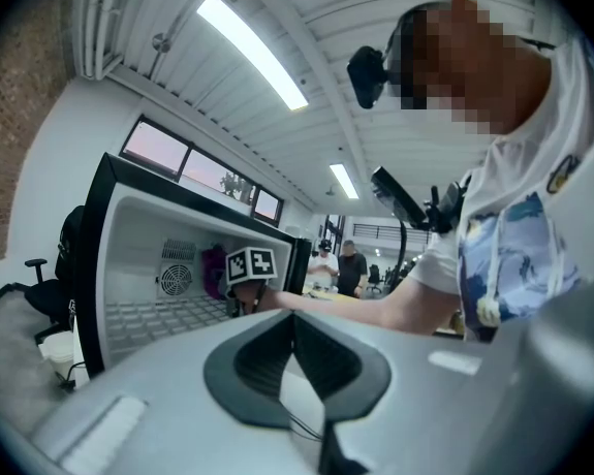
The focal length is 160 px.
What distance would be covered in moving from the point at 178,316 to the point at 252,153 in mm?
2838

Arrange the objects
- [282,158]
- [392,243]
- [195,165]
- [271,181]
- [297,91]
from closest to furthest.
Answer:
1. [297,91]
2. [195,165]
3. [282,158]
4. [271,181]
5. [392,243]

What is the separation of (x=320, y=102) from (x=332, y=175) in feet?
4.99

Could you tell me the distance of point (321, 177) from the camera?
296.4 cm

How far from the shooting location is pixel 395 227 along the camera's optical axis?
3.89 m

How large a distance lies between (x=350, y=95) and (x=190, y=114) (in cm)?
199.0

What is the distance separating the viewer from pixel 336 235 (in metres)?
4.46

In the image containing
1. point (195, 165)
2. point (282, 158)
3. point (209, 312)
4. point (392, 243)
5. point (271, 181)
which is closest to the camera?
point (209, 312)

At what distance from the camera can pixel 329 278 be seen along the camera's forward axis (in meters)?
2.15

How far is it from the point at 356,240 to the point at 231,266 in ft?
14.44

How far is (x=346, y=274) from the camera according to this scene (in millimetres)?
2128

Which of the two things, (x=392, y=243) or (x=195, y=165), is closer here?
(x=195, y=165)

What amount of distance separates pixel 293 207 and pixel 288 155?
1.55 m

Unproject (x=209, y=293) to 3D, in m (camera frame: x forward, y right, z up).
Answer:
(0.378, -0.238, -0.156)

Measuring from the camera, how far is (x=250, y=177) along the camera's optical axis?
9.725ft

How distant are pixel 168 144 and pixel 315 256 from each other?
2.77 metres

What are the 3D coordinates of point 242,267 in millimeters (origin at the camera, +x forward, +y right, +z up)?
(284, -104, -59)

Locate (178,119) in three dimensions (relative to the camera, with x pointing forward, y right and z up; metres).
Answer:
(1.426, -1.546, 1.570)

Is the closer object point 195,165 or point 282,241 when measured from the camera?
point 282,241

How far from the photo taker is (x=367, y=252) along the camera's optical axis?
4.27m

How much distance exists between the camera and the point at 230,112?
1.60 metres

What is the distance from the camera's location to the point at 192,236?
34.7 centimetres

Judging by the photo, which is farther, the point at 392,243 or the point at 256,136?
the point at 392,243
